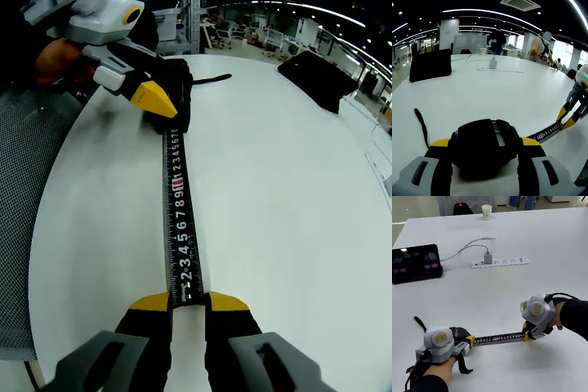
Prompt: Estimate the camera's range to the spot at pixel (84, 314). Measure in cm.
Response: Approx. 10.3 cm

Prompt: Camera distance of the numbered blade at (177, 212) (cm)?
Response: Approx. 13.3 cm

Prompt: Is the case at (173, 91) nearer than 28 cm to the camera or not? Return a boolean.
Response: True

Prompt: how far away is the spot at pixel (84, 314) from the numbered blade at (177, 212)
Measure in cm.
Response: Approx. 12.9 cm

